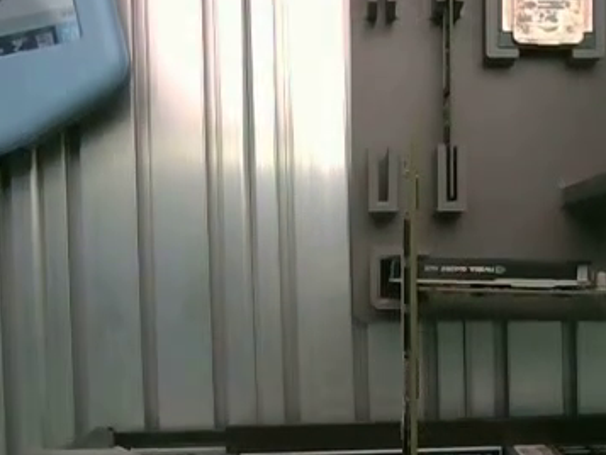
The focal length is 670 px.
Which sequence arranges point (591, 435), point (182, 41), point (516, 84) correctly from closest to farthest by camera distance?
point (591, 435)
point (516, 84)
point (182, 41)

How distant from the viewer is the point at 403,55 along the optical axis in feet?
1.23

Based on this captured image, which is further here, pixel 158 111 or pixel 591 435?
pixel 158 111

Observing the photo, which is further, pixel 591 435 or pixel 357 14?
pixel 357 14

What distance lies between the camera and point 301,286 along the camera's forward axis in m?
0.38

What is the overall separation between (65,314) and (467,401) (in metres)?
0.23

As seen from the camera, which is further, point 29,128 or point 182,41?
point 182,41

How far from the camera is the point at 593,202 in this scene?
13.24 inches

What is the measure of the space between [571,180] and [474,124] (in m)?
0.06

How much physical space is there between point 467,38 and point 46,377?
302 millimetres

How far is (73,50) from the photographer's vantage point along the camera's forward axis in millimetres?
359

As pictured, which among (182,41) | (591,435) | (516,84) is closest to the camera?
(591,435)

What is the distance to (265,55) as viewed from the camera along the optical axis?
389mm

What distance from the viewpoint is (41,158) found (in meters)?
0.39

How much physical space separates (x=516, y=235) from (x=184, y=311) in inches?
7.49

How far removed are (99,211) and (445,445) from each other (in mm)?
232

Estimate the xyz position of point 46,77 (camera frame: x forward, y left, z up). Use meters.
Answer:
(0.358, 0.128, 0.075)

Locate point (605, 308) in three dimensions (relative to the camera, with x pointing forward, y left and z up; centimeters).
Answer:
(36.2, -17.1, -4.5)

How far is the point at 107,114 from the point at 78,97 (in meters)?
0.04

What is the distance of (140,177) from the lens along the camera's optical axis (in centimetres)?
38.9

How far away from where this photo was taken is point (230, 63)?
0.39m

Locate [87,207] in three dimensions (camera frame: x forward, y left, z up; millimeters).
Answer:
(390, 119, 10)

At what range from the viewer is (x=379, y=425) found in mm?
353
